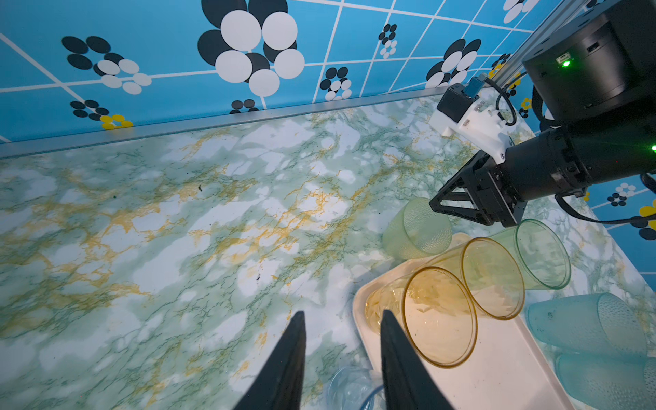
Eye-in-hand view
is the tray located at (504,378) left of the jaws no
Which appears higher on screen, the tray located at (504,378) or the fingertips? the fingertips
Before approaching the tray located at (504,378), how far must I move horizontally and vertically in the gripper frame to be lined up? 0.259 m to the right, 0.317 m down
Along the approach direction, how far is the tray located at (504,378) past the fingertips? 0.135 m
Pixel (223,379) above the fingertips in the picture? no
